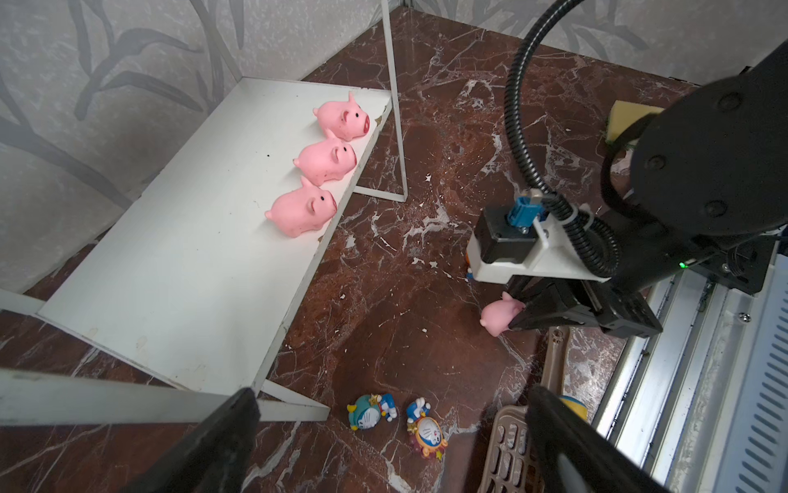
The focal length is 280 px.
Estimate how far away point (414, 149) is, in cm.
47.5
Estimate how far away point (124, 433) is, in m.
0.324
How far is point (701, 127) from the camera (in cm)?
11.4
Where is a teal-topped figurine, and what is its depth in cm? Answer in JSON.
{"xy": [373, 406], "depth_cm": 28.0}
